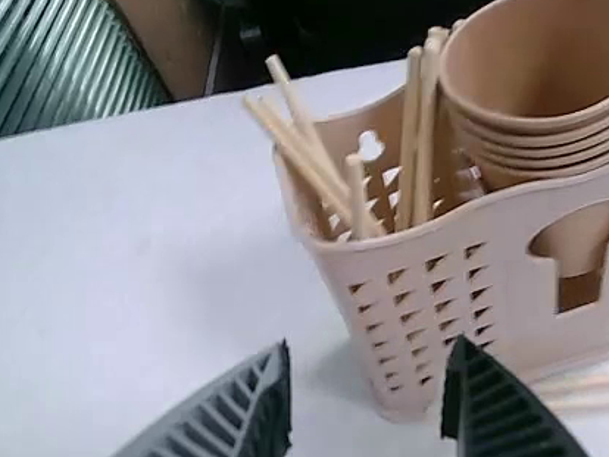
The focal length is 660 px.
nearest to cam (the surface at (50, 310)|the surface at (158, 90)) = surface at (50, 310)
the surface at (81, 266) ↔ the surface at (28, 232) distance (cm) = 7.1
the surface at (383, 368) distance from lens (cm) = 30.4
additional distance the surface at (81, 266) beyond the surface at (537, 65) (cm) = 21.7
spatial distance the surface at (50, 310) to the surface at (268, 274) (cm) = 15.8
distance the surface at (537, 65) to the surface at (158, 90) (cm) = 95.9
